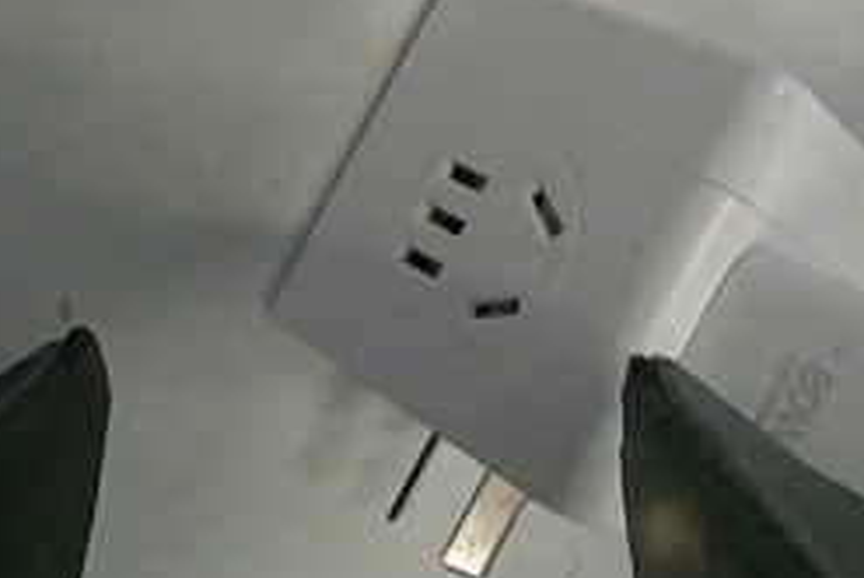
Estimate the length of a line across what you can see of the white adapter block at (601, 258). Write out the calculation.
Real size ≈ 5.7 cm
Opposite edges: (486, 467), (717, 51)
Size in the image = sqrt((717 - 486)^2 + (467 - 51)^2) = 476 px
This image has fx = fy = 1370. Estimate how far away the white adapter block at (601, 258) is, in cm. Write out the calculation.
Distance from the camera = focal length * real size / size in the image = 1370 * 5.7 / 476 = 16.4 cm
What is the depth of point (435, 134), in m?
0.186
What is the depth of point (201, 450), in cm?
19.9
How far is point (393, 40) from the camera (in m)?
0.195
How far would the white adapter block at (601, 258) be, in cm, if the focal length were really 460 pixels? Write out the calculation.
Distance from the camera = focal length * real size / size in the image = 460 * 5.7 / 476 = 5.5 cm
